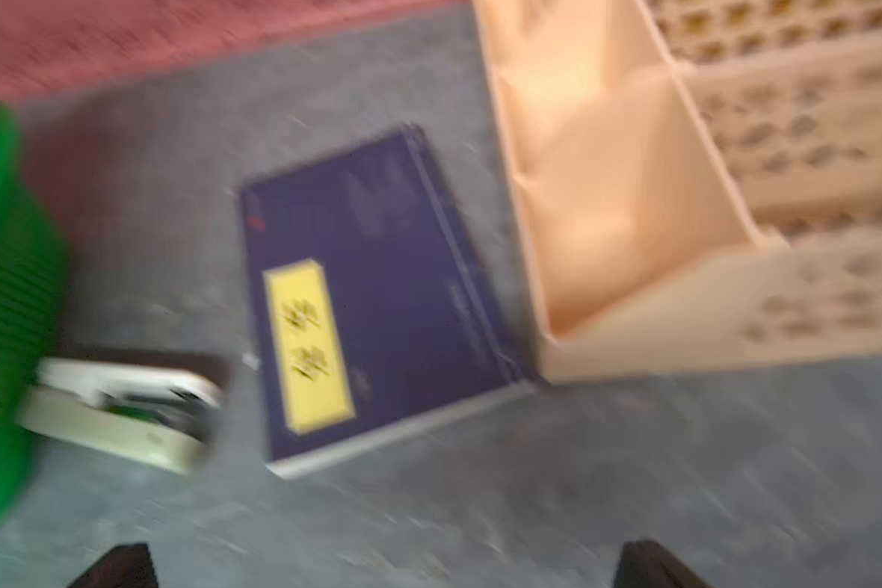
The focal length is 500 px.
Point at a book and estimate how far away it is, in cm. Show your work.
Pixel: (387, 342)
Edges: (256, 336), (476, 257)
Size in the image = √((476 − 256)² + (336 − 257)²) = 234 px
Actual size ≈ 13.2 cm
Depth = focal length × actual size / size in the image = 500 × 13.2 / 234 = 28.2 cm
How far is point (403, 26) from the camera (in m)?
0.418
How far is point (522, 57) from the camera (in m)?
0.276
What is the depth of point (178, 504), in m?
0.258
